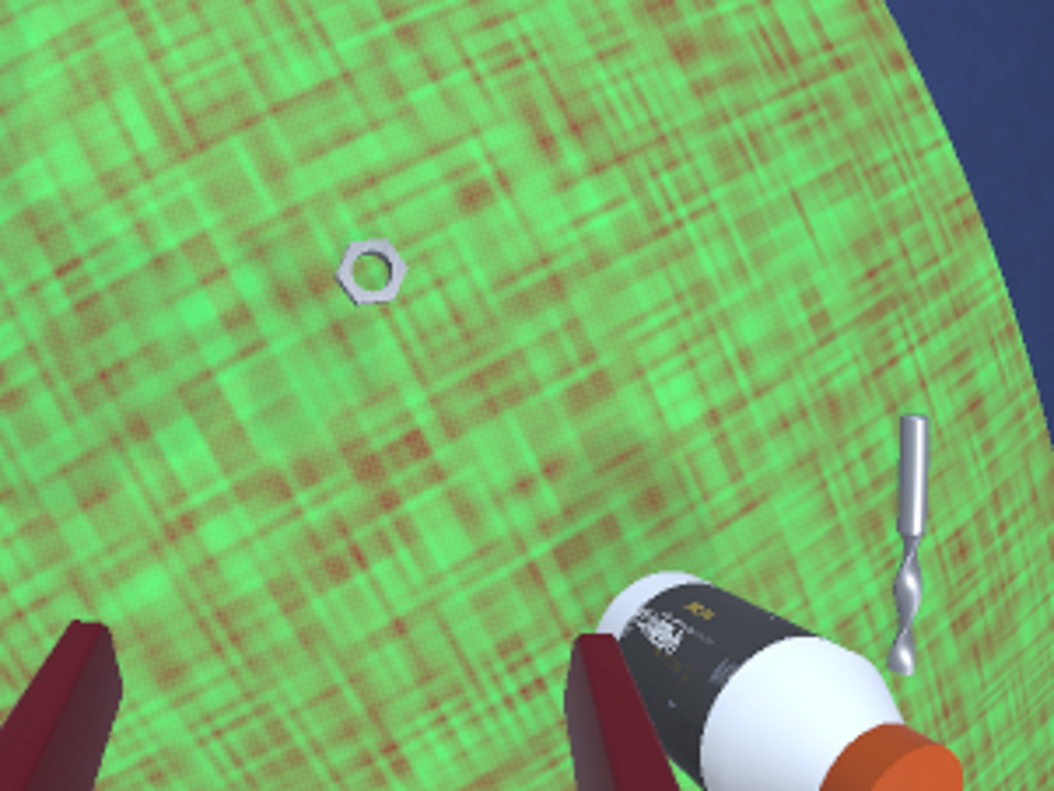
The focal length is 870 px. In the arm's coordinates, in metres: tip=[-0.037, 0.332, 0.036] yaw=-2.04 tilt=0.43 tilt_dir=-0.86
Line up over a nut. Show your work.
Nut: at (390, 264)
Spot straight below the gripper: (302, 540)
Error right in the picture ≈ 0.022 m
Error up in the picture ≈ 0.073 m
Picture right, in the arm's axes = (cos(yaw), sin(yaw)) = (cos(-2.04), sin(-2.04)) = (-0.452, -0.892)
Picture up, in the arm's axes = (-sin(yaw), cos(yaw)) = (0.892, -0.452)
Move = error right × picture right + error up × picture up = 0.022 × (-0.452, -0.892) + 0.073 × (0.892, -0.452) = (0.055, -0.053) m
New position = tip + move = (-0.037, 0.332) + (0.055, -0.053) = (0.018, 0.279) m
Length of the move = √(0.055² + (-0.053)²) = 0.076 m
Lined up before the move (within 0.02 m)? 0.076 ≥ 0.02, so no
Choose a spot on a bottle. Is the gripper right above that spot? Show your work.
Bottle: at (782, 726)
Spot straight below the gripper: (302, 540)
Error right in the picture ≈ 0.092 m
Error up in the picture ≈ -0.025 m
Picture right, in the arm's axes = (cos(yaw), sin(yaw)) = (cos(-2.04), sin(-2.04)) = (-0.452, -0.892)
Picture up, in the arm's axes = (-sin(yaw), cos(yaw)) = (0.892, -0.452)
Move = error right × picture right + error up × picture up = 0.092 × (-0.452, -0.892) + (-0.025) × (0.892, -0.452) = (-0.064, -0.071) m
New position = tip + move = (-0.037, 0.332) + (-0.064, -0.071) = (-0.101, 0.261) m
Length of the move = √((-0.064)² + (-0.071)²) = 0.096 m
Lined up (within 0.02 m)? 0.096 ≥ 0.02, so no
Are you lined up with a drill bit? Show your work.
Drill bit: at (908, 533)
Spot straight below the gripper: (302, 540)
Error right in the picture ≈ 0.197 m
Error up in the picture ≈ -0.002 m
Picture right, in the arm's axes = (cos(yaw), sin(yaw)) = (cos(-2.04), sin(-2.04)) = (-0.452, -0.892)
Picture up, in the arm's axes = (-sin(yaw), cos(yaw)) = (0.892, -0.452)
Move = error right × picture right + error up × picture up = 0.197 × (-0.452, -0.892) + (-0.002) × (0.892, -0.452) = (-0.091, -0.175) m
New position = tip + move = (-0.037, 0.332) + (-0.091, -0.175) = (-0.128, 0.157) m
Length of the move = √((-0.091)² + (-0.175)²) = 0.197 m
Lined up (within 0.02 m)? 0.197 ≥ 0.02, so no
